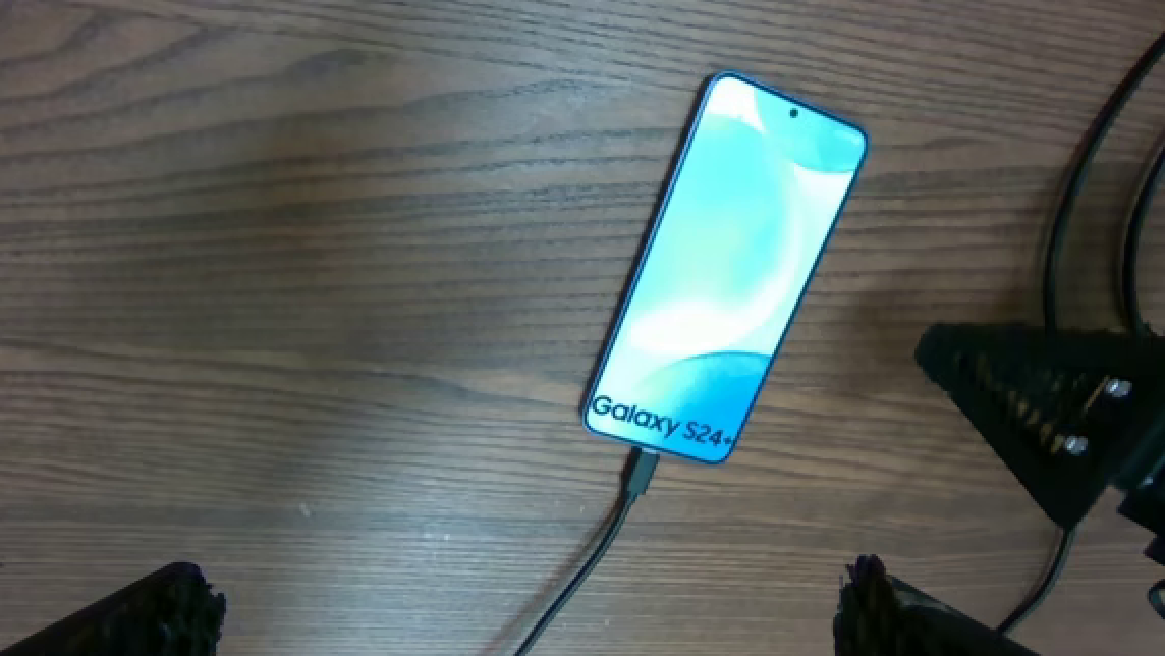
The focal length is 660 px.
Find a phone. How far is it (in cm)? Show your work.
Pixel: (770, 159)
Endpoints: (646, 446), (794, 100)
Size in pixels = sqrt((794 - 646)**2 + (446 - 100)**2) = 376 px
True size ~ 16.1 cm
Depth = focal length * true size / size in pixels = 660 * 16.1 / 376 = 28.3 cm
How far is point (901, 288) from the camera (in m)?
0.310
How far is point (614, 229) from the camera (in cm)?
28.2
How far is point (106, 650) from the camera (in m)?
0.073
